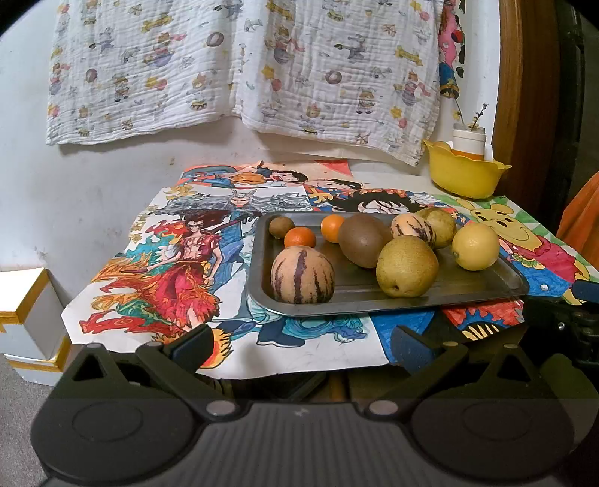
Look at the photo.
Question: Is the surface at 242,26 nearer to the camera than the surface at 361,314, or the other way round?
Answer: The surface at 361,314 is the nearer one.

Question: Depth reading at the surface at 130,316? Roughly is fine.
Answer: Looks like 18 cm.

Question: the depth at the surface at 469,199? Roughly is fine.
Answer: The depth is 54 cm.

